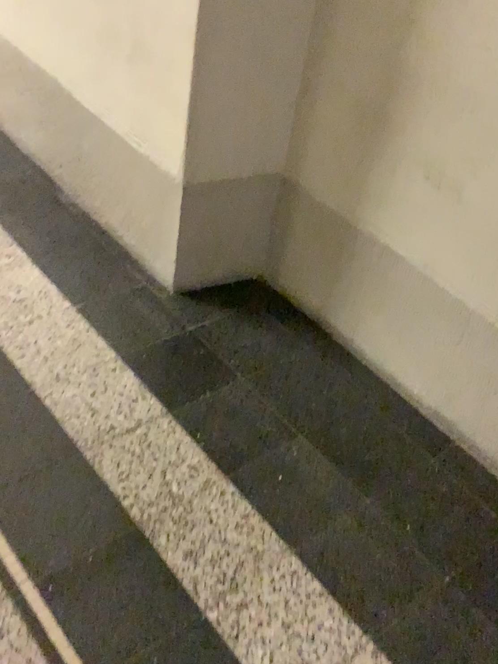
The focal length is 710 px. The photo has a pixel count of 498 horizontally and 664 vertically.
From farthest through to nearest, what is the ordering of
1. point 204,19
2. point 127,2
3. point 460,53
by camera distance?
1. point 127,2
2. point 204,19
3. point 460,53

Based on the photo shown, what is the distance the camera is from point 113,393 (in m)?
1.52

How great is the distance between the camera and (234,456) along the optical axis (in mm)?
1439

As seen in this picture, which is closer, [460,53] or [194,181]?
[460,53]

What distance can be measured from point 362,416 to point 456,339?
0.27 meters

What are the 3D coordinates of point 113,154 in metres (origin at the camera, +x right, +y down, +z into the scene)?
(-0.35, -0.45, 1.85)

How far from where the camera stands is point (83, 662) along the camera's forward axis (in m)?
1.08

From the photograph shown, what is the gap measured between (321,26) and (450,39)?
0.32 metres

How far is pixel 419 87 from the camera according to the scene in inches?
53.6

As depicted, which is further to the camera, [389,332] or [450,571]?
[389,332]

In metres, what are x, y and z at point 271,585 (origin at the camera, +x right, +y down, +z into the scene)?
(0.04, 0.44, 1.23)

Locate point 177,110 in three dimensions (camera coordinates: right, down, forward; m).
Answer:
(-0.15, -0.47, 1.53)

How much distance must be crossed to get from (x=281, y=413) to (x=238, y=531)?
320mm

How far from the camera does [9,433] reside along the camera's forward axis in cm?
139

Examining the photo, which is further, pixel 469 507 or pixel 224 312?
pixel 224 312

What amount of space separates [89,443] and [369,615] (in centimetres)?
62

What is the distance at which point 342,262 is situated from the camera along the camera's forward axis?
1.68m

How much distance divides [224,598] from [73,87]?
1.36m

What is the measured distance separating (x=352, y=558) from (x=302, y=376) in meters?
0.47

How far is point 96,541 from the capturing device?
125 cm

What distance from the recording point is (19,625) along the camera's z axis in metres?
1.11

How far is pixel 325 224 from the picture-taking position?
1682 millimetres

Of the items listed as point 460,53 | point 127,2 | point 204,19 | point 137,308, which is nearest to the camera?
point 460,53
